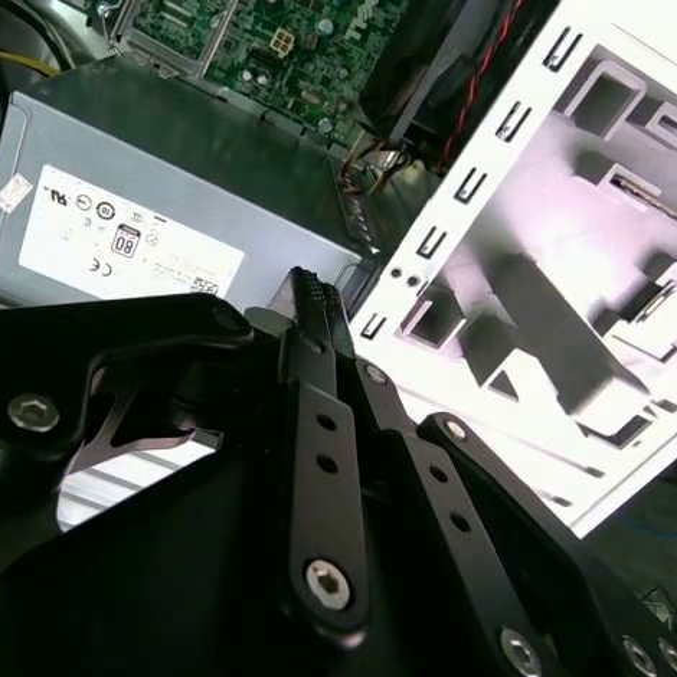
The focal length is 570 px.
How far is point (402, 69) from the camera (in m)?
0.238
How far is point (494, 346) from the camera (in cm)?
38.2
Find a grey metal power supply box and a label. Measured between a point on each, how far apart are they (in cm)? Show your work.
Grey metal power supply box: at (139, 186), depth ≈ 20.2 cm
Label: at (94, 241), depth ≈ 21.3 cm
Gap across the image ≈ 2.6 cm
Depth gap = 21.3 - 20.2 = 1.1 cm
Total distance = sqrt(gap across the image^2 + depth gap^2) = sqrt(2.6^2 + 1.1^2) = 2.8 cm
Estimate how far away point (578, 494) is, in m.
0.494
